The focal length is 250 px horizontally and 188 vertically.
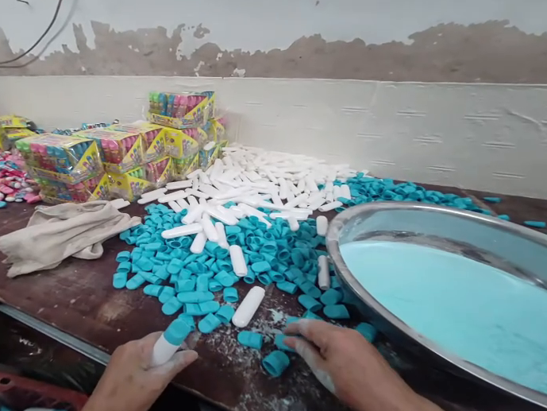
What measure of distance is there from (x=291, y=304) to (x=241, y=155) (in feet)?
2.29

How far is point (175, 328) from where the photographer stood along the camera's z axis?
0.26 meters

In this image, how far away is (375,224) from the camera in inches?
22.64

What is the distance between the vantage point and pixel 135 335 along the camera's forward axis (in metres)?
0.32

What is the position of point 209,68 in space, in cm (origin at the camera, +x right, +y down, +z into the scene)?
(-21.5, -63.3, 81.7)

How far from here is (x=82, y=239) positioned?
1.332ft

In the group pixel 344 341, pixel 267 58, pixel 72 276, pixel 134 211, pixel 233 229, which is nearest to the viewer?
pixel 344 341

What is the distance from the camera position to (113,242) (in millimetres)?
462

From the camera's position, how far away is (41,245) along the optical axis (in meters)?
0.36

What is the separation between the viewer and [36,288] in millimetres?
327

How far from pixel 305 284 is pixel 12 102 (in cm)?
176.3

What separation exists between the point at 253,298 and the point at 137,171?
489 millimetres

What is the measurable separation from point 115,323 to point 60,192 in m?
0.46

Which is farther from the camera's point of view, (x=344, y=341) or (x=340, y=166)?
(x=340, y=166)

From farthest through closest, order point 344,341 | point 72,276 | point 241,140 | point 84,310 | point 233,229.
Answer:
point 241,140
point 233,229
point 72,276
point 84,310
point 344,341

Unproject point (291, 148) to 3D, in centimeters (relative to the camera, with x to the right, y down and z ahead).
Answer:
(6.0, -29.6, 101.7)

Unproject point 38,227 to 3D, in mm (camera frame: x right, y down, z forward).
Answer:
(-439, 59, 367)

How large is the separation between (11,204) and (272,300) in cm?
72.3

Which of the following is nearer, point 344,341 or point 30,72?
point 344,341

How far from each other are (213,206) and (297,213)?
0.671ft

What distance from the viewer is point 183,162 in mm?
743

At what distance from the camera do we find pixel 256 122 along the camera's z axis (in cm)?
93.8
